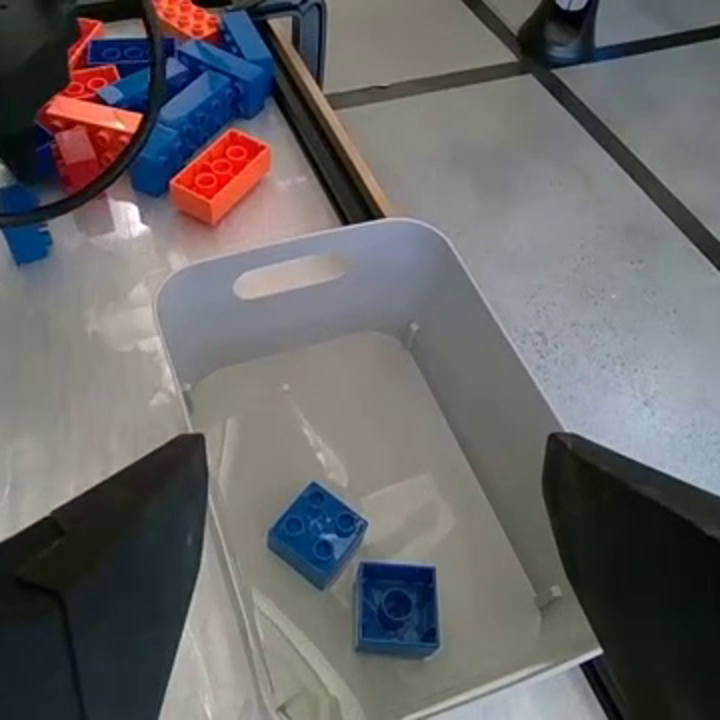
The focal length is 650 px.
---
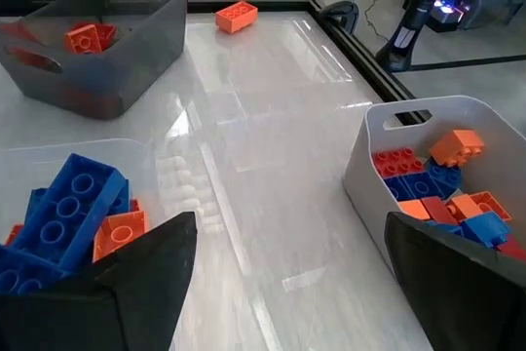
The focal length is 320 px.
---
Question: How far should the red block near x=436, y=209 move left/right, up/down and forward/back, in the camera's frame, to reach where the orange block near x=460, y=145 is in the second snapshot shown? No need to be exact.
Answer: Right by 34 millimeters, then up by 57 millimeters, then forward by 21 millimeters.

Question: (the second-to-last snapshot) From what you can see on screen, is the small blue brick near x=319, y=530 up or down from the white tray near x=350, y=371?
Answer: Down.

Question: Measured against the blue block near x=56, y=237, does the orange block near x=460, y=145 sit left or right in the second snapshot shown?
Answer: Right.

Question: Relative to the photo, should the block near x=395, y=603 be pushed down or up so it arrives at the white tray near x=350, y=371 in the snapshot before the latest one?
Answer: Up.

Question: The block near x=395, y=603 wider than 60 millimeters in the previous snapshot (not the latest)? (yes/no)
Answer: No.

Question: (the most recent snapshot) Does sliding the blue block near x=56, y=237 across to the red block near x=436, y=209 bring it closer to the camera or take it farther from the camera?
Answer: Farther.

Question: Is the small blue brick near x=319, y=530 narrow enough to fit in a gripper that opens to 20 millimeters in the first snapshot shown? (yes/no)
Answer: No.

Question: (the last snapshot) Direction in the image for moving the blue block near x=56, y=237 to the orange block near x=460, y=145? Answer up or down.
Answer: Up.

